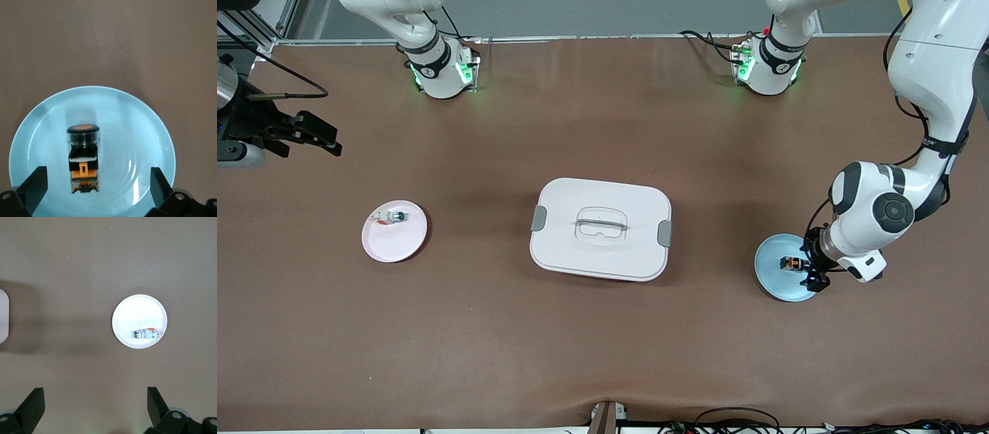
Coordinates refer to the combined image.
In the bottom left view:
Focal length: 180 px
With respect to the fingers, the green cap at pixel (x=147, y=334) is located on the right.
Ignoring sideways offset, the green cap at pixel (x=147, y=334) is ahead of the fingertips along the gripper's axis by 411mm.
